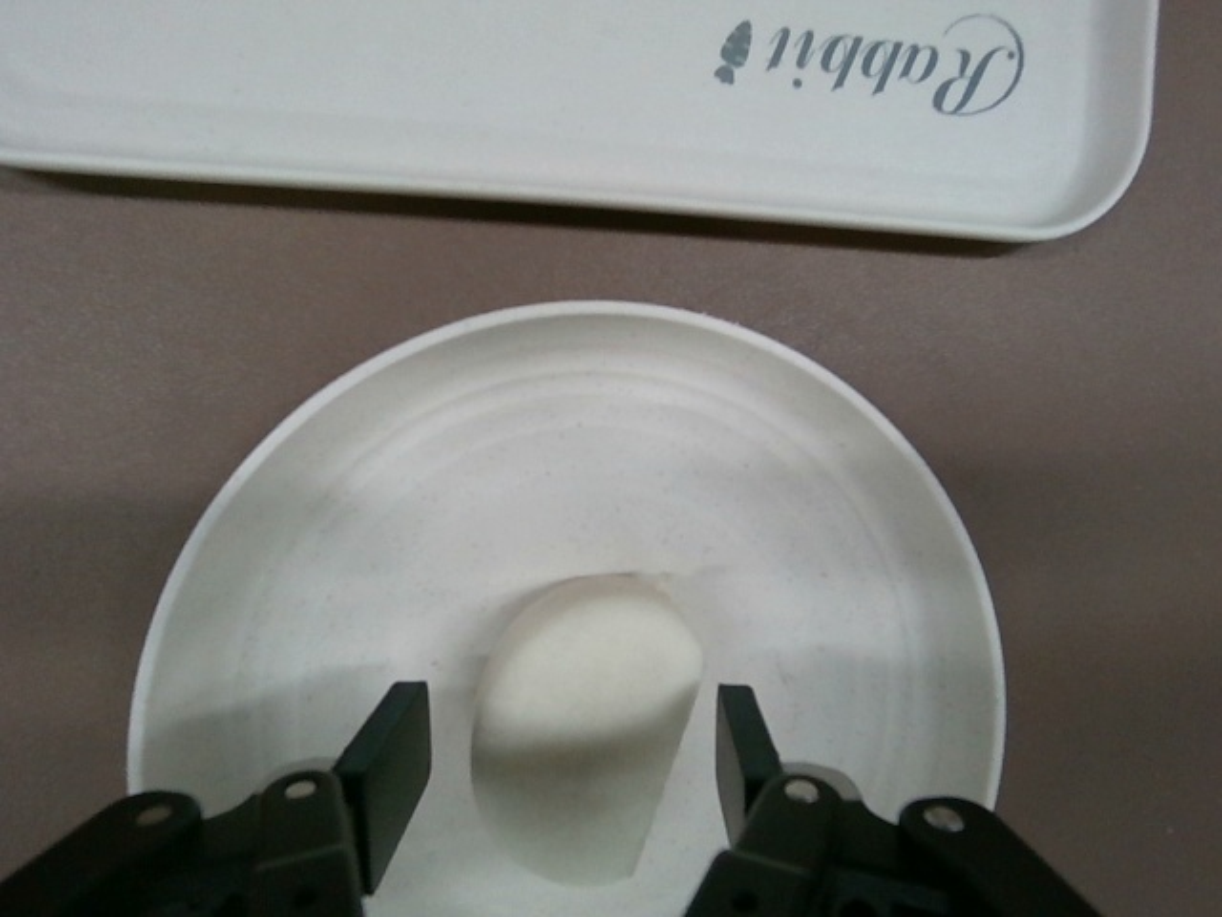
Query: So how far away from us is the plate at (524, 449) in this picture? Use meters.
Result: 0.175
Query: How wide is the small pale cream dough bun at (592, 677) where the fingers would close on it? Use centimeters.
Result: 4.5
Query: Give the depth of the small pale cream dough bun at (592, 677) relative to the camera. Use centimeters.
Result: 15.7
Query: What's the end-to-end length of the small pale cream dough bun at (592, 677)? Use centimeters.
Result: 6.7
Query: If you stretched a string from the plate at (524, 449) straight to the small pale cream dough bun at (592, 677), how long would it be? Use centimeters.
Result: 5.5
